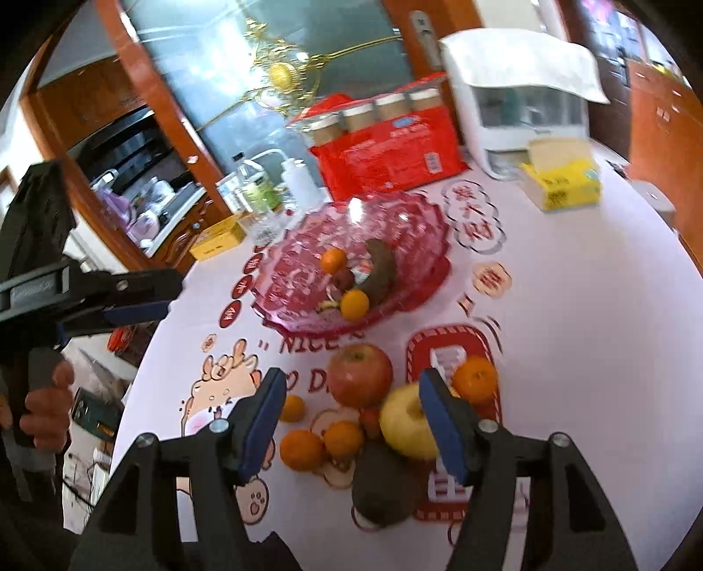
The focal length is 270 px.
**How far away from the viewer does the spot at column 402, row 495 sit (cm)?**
about 16.2cm

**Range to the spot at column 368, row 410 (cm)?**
about 24.1cm

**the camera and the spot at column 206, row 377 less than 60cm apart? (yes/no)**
yes

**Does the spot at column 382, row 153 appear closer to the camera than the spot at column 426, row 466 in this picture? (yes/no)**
no

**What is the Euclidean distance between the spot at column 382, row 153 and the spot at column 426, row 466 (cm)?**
about 48.7cm

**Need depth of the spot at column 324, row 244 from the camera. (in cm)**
about 43.9cm

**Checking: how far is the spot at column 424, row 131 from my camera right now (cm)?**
about 41.2cm

